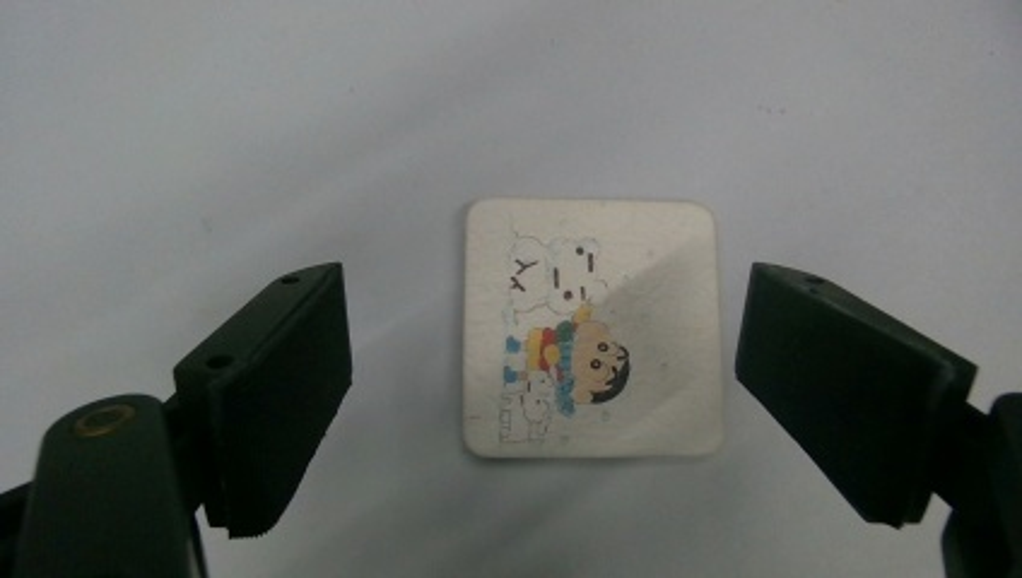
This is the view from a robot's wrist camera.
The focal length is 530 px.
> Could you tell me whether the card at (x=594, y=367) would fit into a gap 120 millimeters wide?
yes
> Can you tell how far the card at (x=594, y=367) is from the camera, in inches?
4.6
